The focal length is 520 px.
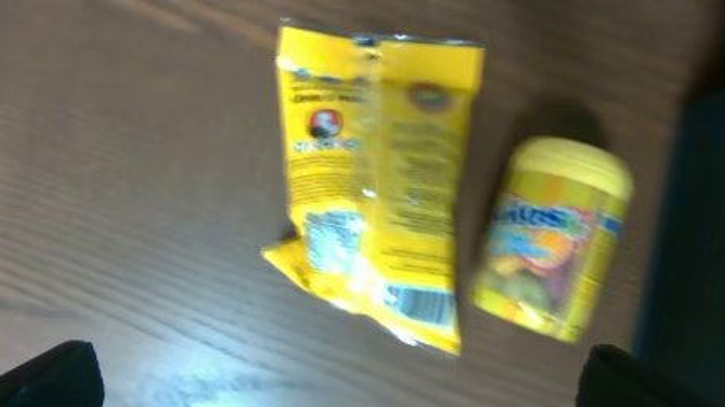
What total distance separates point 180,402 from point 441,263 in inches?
6.63

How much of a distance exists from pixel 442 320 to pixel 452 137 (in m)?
0.096

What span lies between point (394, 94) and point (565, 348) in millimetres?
172

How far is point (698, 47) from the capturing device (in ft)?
1.037

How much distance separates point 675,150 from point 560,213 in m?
0.109

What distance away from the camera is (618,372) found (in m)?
0.086

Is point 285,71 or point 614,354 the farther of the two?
point 285,71

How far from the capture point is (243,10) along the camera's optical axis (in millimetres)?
310

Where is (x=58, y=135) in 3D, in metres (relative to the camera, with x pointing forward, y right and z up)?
(0.303, -0.183, 0.041)

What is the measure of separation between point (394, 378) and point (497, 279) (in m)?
0.088

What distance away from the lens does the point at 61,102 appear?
0.304 meters

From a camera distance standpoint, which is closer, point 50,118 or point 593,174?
point 593,174

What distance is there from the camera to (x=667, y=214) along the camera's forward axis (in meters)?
0.299

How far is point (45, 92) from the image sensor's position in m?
0.304

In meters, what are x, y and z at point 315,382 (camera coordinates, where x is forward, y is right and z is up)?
(0.298, -0.027, -0.101)

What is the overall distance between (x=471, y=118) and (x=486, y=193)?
0.148 feet

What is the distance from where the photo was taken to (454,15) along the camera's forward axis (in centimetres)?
31.4

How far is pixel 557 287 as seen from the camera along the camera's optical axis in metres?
0.248

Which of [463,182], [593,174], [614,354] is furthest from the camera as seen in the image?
[463,182]

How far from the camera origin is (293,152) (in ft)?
0.904

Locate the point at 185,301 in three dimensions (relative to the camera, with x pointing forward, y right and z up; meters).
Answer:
(0.298, -0.102, -0.057)

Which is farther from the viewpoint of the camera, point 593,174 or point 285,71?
point 285,71

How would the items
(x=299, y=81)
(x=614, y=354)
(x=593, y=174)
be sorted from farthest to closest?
1. (x=299, y=81)
2. (x=593, y=174)
3. (x=614, y=354)
